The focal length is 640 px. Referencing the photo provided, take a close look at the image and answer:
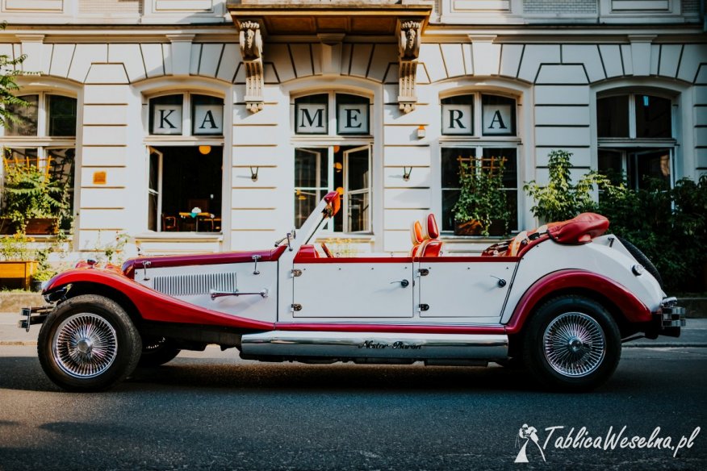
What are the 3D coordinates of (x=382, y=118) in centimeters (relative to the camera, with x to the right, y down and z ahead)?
(61, -247, 1352)

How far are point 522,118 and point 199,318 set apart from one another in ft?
33.4

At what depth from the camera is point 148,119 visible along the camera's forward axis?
14.0 m

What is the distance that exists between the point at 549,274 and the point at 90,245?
1055 centimetres

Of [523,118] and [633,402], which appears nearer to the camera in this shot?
[633,402]

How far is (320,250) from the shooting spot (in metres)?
6.25

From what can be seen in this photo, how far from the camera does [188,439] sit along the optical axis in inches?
157

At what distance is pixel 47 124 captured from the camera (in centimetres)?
1416

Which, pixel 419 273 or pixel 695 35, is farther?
pixel 695 35

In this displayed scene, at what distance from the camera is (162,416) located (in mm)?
4602

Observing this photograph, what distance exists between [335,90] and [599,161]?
5.96 meters

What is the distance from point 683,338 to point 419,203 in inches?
221

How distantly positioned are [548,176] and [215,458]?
11.2m

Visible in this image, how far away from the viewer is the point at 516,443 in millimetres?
3990

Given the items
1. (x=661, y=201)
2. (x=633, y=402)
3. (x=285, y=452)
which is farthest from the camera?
(x=661, y=201)

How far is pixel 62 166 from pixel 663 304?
12.6 m

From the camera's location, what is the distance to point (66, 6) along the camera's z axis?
13.8m

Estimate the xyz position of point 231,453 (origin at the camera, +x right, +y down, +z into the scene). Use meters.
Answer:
(-0.71, 1.27, 3.70)

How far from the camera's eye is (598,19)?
1362 cm

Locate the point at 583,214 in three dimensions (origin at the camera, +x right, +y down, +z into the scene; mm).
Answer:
(2099, -187, 5820)

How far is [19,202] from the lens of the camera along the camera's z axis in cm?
1345

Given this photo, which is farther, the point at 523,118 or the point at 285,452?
the point at 523,118

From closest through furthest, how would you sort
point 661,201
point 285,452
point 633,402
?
1. point 285,452
2. point 633,402
3. point 661,201
